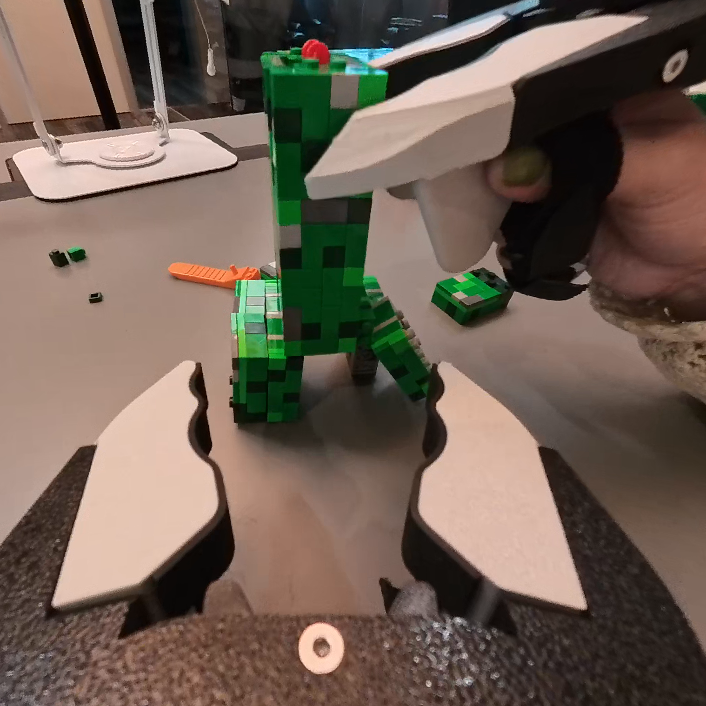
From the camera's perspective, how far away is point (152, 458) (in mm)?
78

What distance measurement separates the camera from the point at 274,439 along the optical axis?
19.0cm

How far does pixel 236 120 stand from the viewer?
60.9 centimetres

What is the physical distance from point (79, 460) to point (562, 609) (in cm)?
9.6

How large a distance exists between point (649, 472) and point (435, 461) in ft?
0.599

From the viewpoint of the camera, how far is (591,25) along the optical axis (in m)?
0.118

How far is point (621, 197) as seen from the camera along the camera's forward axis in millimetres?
147

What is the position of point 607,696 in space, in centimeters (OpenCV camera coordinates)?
(3.3, 4.5, 4.8)

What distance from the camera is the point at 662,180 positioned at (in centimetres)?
14.0

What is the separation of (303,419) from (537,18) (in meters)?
0.186

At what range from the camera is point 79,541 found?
0.059 m

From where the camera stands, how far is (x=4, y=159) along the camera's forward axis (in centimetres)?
42.7

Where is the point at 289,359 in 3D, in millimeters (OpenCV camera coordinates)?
(-30, 5, 167)

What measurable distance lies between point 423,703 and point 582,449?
0.203 metres

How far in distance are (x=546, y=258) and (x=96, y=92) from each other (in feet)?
5.454

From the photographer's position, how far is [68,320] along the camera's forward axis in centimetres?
23.9

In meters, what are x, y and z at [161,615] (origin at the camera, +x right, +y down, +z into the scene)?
(-0.033, 0.045, 0.057)

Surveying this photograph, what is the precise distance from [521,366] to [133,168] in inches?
17.89
